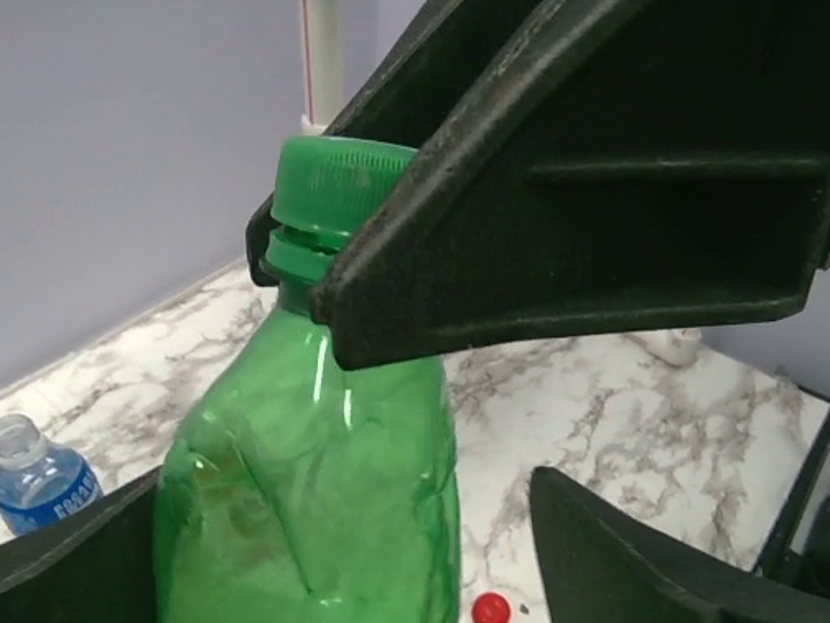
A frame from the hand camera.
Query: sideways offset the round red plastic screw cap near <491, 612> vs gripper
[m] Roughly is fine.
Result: right: 0.10 m
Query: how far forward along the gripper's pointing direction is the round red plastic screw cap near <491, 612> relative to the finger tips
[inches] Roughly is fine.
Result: 5 in
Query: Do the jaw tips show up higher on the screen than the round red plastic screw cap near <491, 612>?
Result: yes
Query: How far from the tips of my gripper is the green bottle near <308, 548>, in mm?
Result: 36 mm
